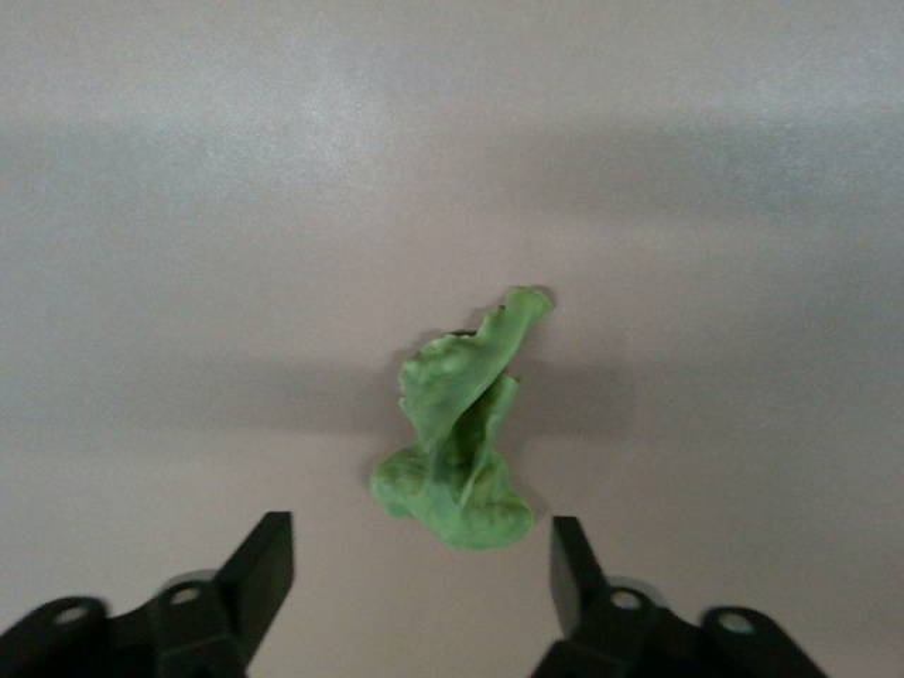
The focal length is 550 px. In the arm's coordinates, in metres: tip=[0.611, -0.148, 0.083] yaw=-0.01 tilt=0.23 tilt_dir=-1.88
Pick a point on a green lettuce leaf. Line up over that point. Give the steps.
Green lettuce leaf: pixel (458, 439)
Spot straight below the gripper: (439, 462)
Offset right in the image ≈ 0.007 m
Offset up in the image ≈ 0.003 m
Image right, in the arm's axes = (cos(yaw), sin(yaw)) = (cos(-0.01), sin(-0.01)) = (1.000, -0.010)
Image up, in the arm's axes = (-sin(yaw), cos(yaw)) = (0.010, 1.000)
Move = offset right × image right + offset up × image up = 0.007 × (1.000, -0.010) + 0.003 × (0.010, 1.000) = (0.007, 0.003) m
Target = tip + move = (0.611, -0.148) + (0.007, 0.003) = (0.618, -0.145) m
Length of the move = √(0.007² + 0.003²) = 0.008 m
Already lined up (within 0.02 m)? 0.008 < 0.02, so yes
